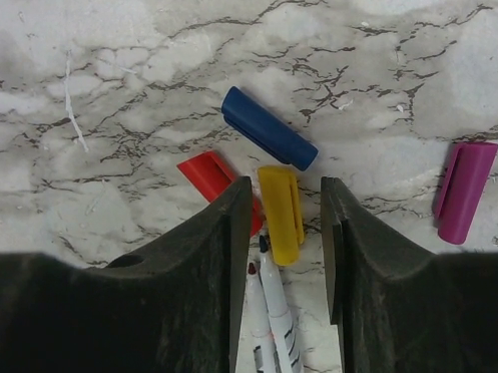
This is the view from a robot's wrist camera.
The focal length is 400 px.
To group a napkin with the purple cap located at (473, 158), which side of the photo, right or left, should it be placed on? right
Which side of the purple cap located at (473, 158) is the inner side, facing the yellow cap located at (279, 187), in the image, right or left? left
